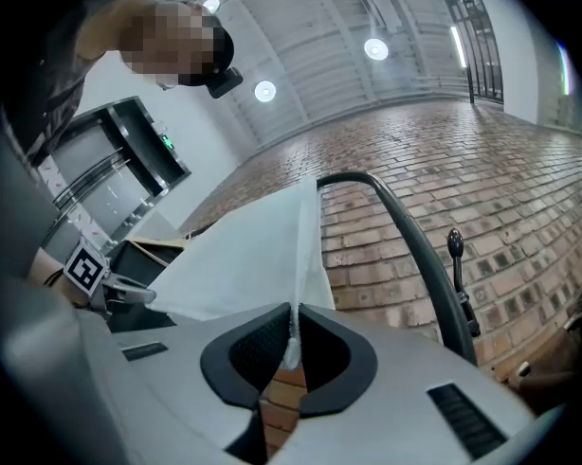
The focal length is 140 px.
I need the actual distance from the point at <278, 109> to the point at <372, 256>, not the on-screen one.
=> 452.3 centimetres
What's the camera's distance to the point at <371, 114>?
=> 182.6 centimetres
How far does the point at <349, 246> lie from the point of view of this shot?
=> 42.5 centimetres
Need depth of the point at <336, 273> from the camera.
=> 38.6 centimetres
